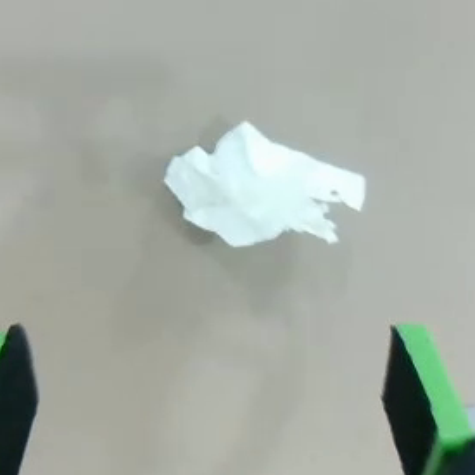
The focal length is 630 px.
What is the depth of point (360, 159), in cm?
31.5
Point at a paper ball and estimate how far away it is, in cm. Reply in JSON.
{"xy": [263, 190], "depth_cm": 26.1}
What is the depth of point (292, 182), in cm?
26.3
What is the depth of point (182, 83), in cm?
29.5
